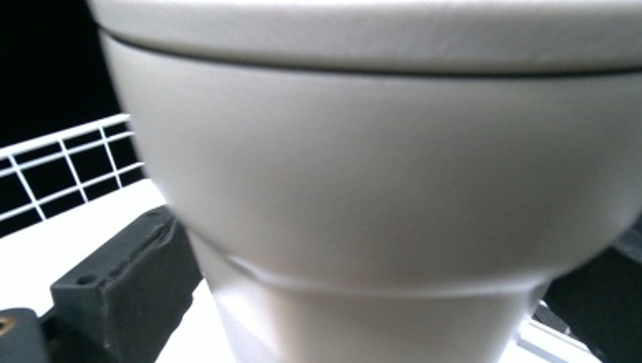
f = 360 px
<question>Compute the depth of the surface at <80, 329> in camera coordinates. Give it in meters. Just the number.</question>
<answer>0.060</answer>
<question>Give me the range from the camera to the surface at <115, 212>. Give it in meters. Just the number.</question>
<answer>0.243</answer>
<question>Need the closer of the surface at <158, 237> and the surface at <55, 217> to the camera.</question>
<answer>surface at <158, 237></answer>
<question>Is the surface at <579, 289> less than 0.2 m out from the lens? Answer yes or no.</question>
<answer>Yes.</answer>
<question>The surface at <158, 237> and the surface at <37, 241>: distance in meters? Just the number.</question>
<answer>0.202</answer>
